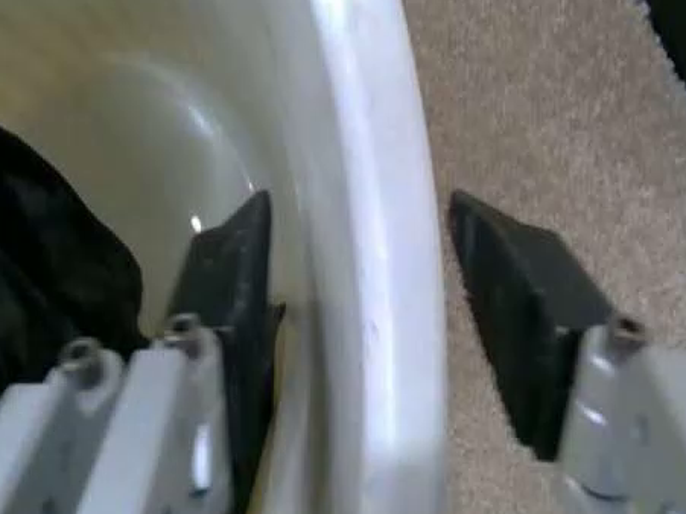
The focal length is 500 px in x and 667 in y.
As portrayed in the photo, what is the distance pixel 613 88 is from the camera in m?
0.336

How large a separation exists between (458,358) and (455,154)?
10.1 centimetres

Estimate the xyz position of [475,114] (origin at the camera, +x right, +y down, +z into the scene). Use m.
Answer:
(0.087, -0.071, 0.332)

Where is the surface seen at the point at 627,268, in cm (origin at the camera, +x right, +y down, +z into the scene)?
(18.8, 0.5, 34.2)

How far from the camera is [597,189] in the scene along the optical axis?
0.339 m

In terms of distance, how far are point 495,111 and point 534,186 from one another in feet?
0.149

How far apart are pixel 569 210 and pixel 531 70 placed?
74mm

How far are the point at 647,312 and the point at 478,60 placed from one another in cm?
16.8

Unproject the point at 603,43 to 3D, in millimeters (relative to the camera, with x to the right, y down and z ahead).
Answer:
(172, -107, 335)

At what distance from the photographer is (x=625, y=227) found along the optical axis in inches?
13.43

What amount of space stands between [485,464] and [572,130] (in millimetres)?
176

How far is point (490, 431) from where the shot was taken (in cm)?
33.9

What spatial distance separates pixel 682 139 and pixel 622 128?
3.9 centimetres

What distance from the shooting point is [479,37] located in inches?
13.12

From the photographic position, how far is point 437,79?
0.332 metres

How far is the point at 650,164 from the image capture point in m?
0.340

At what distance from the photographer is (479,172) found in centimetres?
33.2

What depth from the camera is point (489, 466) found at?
0.340 m
